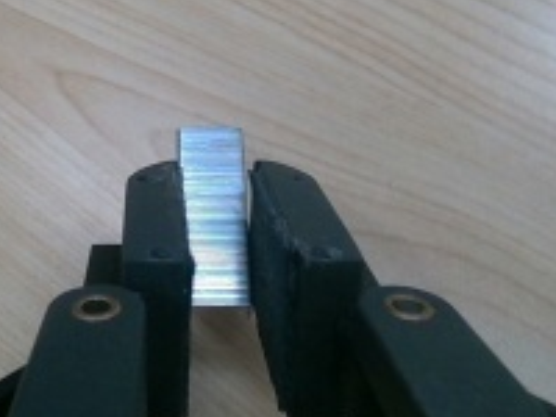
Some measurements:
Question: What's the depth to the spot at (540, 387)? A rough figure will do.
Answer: About 120 mm.

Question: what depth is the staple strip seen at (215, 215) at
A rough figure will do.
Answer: About 94 mm.

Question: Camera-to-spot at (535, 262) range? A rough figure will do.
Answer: About 131 mm.

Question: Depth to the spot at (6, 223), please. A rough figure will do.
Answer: About 123 mm.

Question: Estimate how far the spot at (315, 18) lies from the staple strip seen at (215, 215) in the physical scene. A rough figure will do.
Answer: About 83 mm.

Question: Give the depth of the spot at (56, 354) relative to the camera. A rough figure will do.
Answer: About 60 mm.

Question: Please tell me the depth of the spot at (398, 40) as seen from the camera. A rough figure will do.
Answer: About 156 mm.

